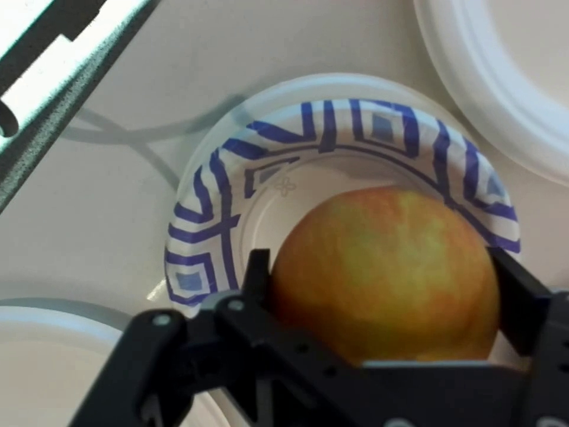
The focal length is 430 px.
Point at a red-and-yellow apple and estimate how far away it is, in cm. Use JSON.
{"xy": [388, 279], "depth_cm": 12.0}
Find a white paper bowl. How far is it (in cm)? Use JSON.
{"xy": [210, 231], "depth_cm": 19.5}
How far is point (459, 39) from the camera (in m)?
0.173
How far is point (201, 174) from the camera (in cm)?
17.8
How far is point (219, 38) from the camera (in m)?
0.186
